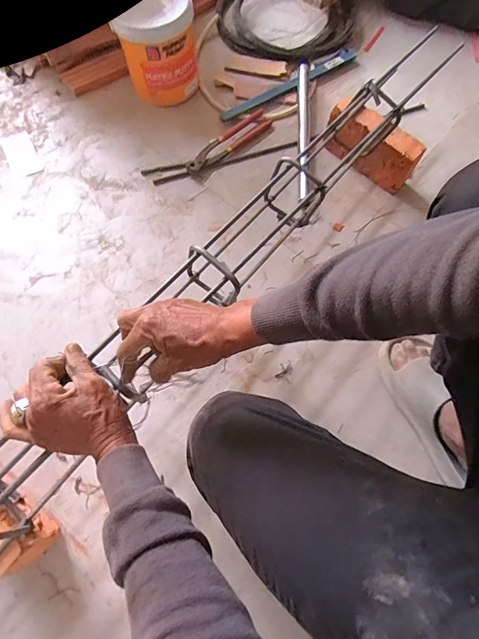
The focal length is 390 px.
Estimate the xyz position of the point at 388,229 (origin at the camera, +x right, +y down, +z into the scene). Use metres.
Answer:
(0.291, -0.176, 0.762)

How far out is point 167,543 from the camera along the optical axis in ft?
1.049

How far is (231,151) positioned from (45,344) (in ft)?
1.700

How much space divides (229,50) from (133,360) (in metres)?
0.843

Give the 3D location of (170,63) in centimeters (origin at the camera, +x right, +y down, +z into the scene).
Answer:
(-13.6, -50.7, 76.3)

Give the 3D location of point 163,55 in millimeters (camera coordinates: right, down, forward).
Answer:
(-148, -513, 747)

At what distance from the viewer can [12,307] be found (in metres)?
0.678

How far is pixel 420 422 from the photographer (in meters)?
0.594

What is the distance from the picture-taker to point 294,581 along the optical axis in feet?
1.202

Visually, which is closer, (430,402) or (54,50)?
(430,402)

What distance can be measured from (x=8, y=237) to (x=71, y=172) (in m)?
0.180

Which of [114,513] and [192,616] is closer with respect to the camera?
[192,616]

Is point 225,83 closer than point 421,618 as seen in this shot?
No

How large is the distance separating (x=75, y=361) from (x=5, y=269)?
401 millimetres

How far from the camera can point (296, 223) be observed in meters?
0.642

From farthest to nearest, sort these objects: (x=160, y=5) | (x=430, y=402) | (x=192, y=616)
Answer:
(x=160, y=5) > (x=430, y=402) > (x=192, y=616)

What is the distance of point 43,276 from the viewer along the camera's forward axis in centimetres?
70.3

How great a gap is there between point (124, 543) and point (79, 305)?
454mm

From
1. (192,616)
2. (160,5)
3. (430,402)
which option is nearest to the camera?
(192,616)

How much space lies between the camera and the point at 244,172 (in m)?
0.789

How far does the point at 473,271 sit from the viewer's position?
0.725ft

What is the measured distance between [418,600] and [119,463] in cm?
27.5

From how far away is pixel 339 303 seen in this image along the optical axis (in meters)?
0.284
